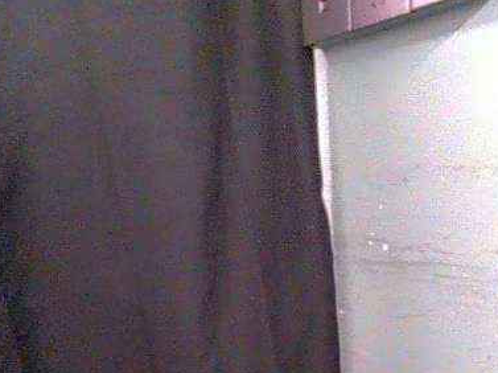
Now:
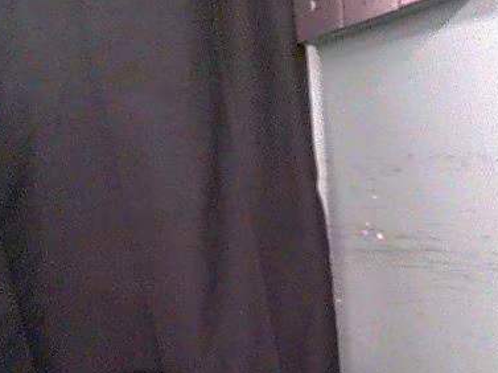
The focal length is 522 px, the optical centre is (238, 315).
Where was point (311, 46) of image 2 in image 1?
[318, 50]
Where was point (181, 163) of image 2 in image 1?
[181, 167]
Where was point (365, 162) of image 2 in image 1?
[371, 170]
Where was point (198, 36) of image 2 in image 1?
[202, 36]
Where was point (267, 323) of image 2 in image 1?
[267, 333]
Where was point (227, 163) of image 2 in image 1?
[229, 168]
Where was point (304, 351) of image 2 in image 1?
[304, 363]
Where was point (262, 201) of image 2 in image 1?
[264, 208]
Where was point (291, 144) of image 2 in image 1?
[295, 150]
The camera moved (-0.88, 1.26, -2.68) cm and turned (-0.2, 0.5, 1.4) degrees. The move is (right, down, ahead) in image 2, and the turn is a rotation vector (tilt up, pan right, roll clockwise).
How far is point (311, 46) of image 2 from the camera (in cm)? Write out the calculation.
Same point in image 1: (318, 50)
Lens distortion: small
With the camera's turn undone = (318, 50) rotated by (0.2, -0.5, -1.4) degrees = (307, 46)
Parallax in x = 307 - 311 = -4 px, too small to triangulate
Depth: about 79.5 cm
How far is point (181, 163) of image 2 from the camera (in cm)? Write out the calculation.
Same point in image 1: (181, 167)
Lens distortion: small
With the camera's turn undone = (181, 167) rotated by (0.2, -0.5, -1.4) degrees = (173, 166)
Parallax in x = 173 - 181 = -8 px, too small to triangulate
Depth: about 79.4 cm
